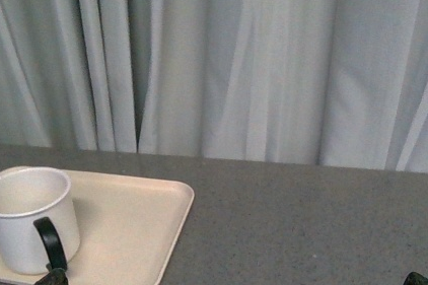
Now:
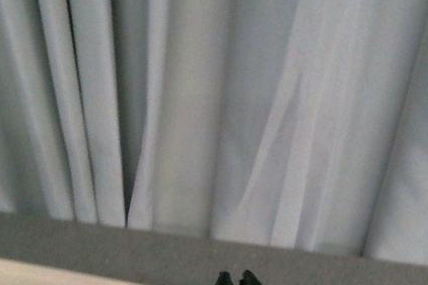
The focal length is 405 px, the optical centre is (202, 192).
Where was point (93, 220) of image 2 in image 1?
[112, 148]
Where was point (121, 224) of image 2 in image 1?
[133, 150]
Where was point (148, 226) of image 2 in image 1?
[154, 151]
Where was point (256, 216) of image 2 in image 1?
[233, 133]
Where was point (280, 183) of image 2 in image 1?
[248, 103]
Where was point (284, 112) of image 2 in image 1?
[245, 46]
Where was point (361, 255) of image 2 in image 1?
[316, 166]
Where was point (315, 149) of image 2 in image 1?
[271, 76]
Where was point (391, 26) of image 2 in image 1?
out of view
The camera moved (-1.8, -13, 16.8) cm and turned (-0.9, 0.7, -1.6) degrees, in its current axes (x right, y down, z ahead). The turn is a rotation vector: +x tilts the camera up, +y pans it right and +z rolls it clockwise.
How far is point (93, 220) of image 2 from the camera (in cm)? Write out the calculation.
In image 1: (112, 148)
Lens distortion: small
With the camera's turn undone = (112, 148) rotated by (0.9, -0.7, 1.6) degrees = (108, 139)
Disparity in y = 139 − 220 = -81 px
Pixels from centre = 139 − 192 = -53 px
Depth = (focal length × move down − pixels from centre × move ahead) ÷ disparity = (405 × (-13) − (-53) × 16.8) ÷ (-81) = (-5265 − (-890.4)) ÷ (-81) = -4374.6 ÷ (-81) = 54.0 cm
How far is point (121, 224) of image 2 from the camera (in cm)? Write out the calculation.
In image 1: (133, 150)
Lens distortion: small
With the camera's turn undone = (133, 150) rotated by (0.9, -0.7, 1.6) degrees = (129, 141)
Disparity in y = 141 − 224 = -83 px
Pixels from centre = 141 − 192 = -51 px
Depth = (focal length × move down − pixels from centre × move ahead) ÷ disparity = (405 × (-13) − (-51) × 16.8) ÷ (-83) = (-5265 − (-856.8)) ÷ (-83) = -4408.2 ÷ (-83) = 53.1 cm
